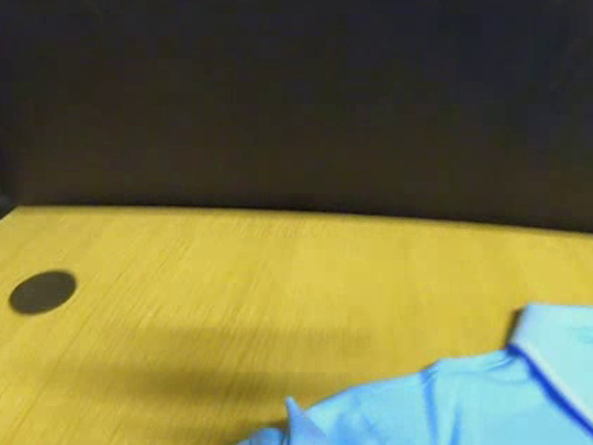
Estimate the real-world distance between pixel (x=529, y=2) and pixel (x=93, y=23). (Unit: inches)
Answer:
Around 9.9 inches.
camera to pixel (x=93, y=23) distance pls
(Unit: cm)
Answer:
Around 23.1 centimetres.
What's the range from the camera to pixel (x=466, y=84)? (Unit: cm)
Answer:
Around 24.9 centimetres.
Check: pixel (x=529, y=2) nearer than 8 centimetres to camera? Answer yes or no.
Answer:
No.
